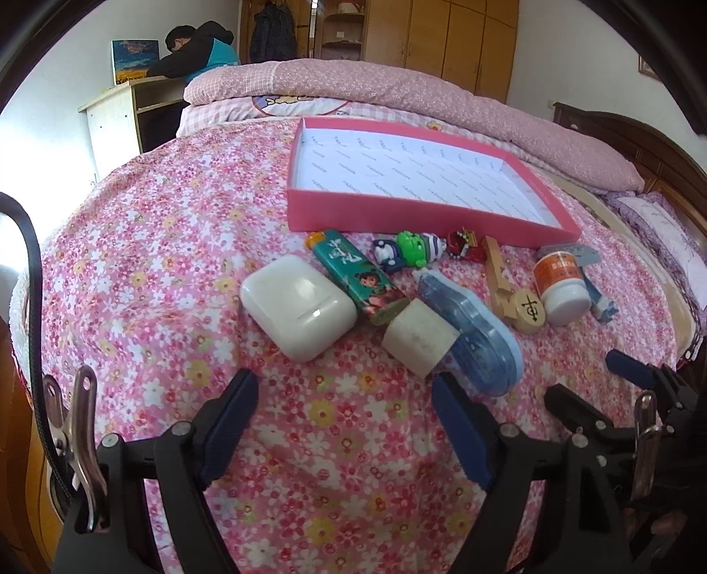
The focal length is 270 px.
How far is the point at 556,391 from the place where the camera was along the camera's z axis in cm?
11.3

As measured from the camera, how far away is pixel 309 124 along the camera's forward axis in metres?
0.256

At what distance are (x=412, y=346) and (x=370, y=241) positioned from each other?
0.088 m

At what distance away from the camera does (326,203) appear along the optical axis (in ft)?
0.533

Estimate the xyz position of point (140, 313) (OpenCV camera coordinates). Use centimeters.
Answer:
(-11.6, 0.7, 12.5)

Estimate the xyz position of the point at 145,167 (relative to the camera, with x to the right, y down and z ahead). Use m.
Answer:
(-0.245, -0.168, 0.241)

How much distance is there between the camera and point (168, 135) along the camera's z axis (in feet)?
3.284

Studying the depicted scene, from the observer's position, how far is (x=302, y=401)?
4.60 inches

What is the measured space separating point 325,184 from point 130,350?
0.623ft

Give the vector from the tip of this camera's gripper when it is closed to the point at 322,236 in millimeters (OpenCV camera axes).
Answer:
(-11, -73, 27)

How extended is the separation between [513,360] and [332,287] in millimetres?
94

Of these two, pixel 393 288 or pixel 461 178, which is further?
pixel 461 178

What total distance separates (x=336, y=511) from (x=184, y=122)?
3.149 feet

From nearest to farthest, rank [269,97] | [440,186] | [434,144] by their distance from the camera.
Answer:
[440,186], [434,144], [269,97]

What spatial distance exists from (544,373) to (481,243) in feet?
0.340

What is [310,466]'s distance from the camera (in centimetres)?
9.8

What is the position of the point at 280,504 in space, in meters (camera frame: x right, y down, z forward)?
(-0.025, 0.084, 0.087)

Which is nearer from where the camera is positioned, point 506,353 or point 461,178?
point 506,353

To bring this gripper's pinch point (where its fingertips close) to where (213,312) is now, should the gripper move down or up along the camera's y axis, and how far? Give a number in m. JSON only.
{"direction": "up", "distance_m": 0.029}

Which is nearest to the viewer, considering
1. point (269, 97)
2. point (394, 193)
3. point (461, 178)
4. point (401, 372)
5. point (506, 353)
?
point (506, 353)

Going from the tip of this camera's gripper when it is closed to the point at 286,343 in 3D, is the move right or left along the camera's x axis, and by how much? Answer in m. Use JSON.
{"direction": "left", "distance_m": 0.024}

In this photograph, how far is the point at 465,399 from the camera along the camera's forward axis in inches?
3.41

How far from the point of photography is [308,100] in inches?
23.68

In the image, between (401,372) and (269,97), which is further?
(269,97)

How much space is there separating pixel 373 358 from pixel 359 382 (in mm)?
14

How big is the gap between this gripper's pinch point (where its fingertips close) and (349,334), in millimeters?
20

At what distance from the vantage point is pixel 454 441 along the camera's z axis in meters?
0.082
